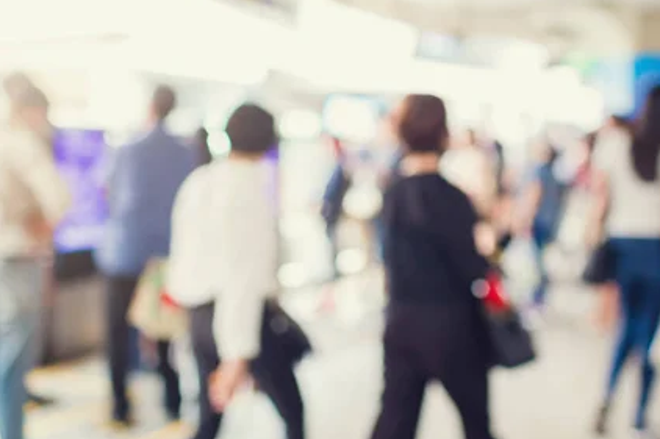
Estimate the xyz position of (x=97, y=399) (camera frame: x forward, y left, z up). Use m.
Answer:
(4.94, 1.29, -1.00)

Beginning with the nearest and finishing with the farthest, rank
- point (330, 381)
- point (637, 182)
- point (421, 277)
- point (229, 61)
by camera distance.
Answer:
point (421, 277), point (637, 182), point (330, 381), point (229, 61)

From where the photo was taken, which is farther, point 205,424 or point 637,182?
point 637,182

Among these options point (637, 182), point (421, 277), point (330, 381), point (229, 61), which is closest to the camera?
point (421, 277)

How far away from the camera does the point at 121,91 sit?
30.4 ft

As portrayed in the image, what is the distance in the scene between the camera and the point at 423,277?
8.77 ft

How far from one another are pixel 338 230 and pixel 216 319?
6216 millimetres

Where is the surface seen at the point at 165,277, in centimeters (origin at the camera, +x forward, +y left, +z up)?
(418, 78, -27)

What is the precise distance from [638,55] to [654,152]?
35.9ft

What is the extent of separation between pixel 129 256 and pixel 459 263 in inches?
82.8

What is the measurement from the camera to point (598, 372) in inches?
219

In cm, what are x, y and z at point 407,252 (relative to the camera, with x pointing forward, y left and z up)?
(269, -24, -10)

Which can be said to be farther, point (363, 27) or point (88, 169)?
point (363, 27)

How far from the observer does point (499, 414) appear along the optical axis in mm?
4667

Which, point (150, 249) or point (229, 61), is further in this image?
point (229, 61)

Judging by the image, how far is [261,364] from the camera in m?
2.84

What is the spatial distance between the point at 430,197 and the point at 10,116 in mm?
1908

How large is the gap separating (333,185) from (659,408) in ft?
10.0

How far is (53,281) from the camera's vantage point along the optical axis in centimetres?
545

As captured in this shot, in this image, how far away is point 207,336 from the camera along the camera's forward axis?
2.82 m

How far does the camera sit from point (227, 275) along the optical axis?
8.79 feet

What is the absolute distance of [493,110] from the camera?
45.1 ft

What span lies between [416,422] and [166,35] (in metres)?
5.19
